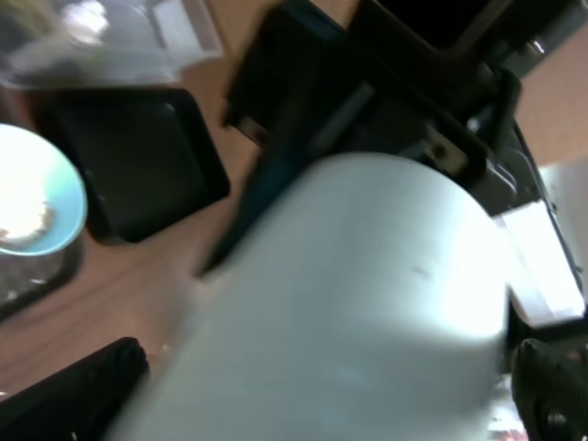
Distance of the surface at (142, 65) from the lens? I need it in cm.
57.7
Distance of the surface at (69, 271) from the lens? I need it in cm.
43.0
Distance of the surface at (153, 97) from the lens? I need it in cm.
62.4
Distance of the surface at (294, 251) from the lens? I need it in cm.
8.5
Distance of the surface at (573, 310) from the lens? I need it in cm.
32.6
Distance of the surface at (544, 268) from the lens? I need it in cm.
30.5
